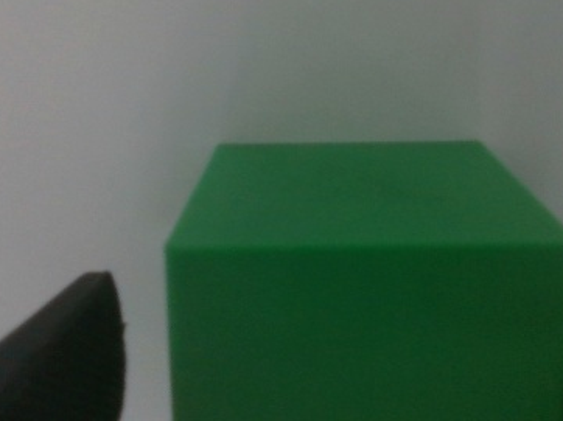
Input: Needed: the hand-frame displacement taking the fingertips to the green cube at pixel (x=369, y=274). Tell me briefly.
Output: 4 mm right, 19 mm up and 16 mm back in the hand's frame.
